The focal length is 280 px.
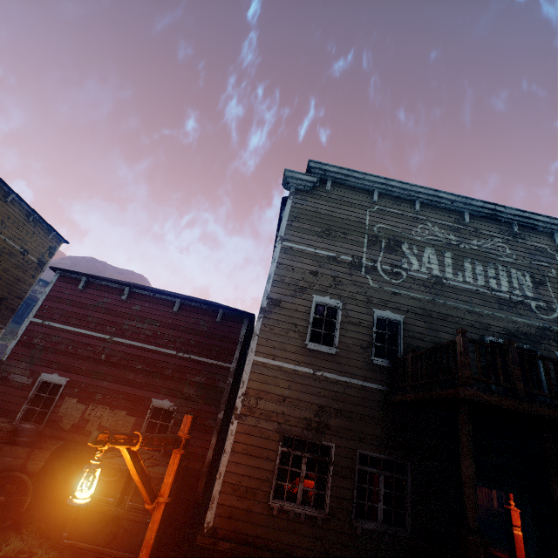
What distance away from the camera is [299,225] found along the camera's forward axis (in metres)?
10.1

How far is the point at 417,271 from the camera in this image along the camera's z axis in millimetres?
9805

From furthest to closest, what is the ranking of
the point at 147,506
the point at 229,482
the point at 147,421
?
the point at 147,421 → the point at 229,482 → the point at 147,506

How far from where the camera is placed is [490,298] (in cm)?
962

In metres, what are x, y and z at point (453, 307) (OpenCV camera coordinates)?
(5.85, 0.95, 9.34)

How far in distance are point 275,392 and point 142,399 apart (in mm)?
5312

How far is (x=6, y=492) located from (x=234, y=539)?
234 inches

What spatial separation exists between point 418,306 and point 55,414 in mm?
12651

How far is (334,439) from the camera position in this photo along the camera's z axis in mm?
7293

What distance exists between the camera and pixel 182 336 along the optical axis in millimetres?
10844

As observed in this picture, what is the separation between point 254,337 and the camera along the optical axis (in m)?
8.19

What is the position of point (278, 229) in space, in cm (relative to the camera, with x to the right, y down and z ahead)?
(-2, -221, 1253)

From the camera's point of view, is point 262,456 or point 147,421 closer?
point 262,456

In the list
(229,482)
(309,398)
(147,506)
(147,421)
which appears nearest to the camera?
(147,506)

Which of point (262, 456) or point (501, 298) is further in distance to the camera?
point (501, 298)

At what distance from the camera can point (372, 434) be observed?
743 cm

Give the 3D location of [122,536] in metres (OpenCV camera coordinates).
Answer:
(-3.74, 6.16, 6.68)

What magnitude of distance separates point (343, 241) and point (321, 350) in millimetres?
4030

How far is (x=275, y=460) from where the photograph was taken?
695 cm

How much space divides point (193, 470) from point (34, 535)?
3.93 m

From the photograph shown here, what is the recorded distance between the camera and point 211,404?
9.96 m

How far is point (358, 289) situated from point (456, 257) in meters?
4.14
